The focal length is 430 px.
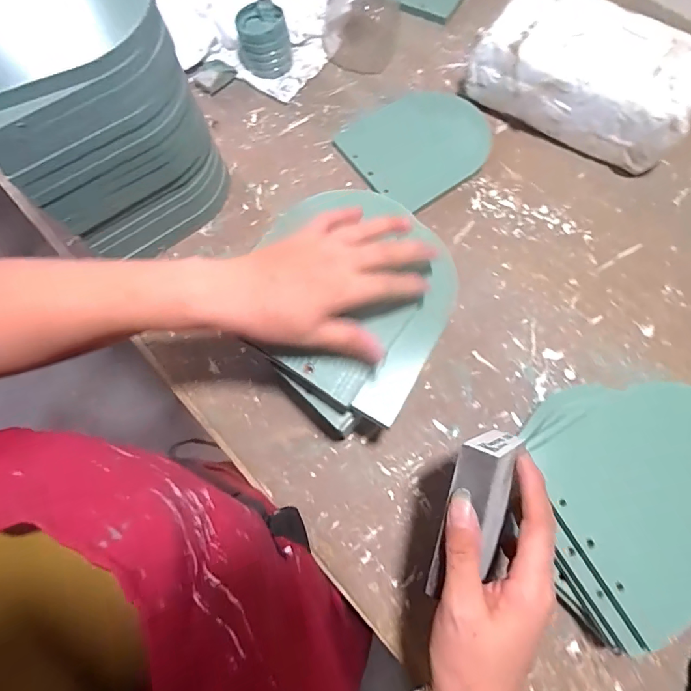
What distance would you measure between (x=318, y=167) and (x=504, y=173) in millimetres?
234

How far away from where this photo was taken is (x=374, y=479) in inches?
16.77

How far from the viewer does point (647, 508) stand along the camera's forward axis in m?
0.327

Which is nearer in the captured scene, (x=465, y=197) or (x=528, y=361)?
(x=528, y=361)

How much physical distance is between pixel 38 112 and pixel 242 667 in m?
0.382

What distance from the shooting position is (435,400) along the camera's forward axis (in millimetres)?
443

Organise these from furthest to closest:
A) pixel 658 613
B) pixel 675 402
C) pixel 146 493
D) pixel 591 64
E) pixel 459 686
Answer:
pixel 591 64 → pixel 675 402 → pixel 658 613 → pixel 459 686 → pixel 146 493

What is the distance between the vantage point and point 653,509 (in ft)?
1.068

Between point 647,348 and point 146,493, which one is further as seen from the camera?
point 647,348

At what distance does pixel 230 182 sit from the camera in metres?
0.545

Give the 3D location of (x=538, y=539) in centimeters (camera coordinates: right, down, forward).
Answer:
(11.6, 11.5, 26.3)

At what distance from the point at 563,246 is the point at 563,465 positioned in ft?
0.857

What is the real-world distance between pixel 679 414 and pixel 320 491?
31.5 centimetres

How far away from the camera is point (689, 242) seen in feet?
1.556

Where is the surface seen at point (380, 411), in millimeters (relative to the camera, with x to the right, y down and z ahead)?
(28, 51, 345)

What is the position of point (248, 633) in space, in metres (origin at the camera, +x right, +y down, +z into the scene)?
(-0.047, 0.140, 0.226)

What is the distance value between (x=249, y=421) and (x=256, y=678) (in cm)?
25.6

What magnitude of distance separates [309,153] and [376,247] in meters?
0.305

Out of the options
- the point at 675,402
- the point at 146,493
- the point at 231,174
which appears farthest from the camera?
the point at 231,174

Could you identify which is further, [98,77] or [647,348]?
[647,348]

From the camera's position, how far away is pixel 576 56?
1.426 feet

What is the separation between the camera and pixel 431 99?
0.535 meters

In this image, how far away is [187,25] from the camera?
1.910 feet
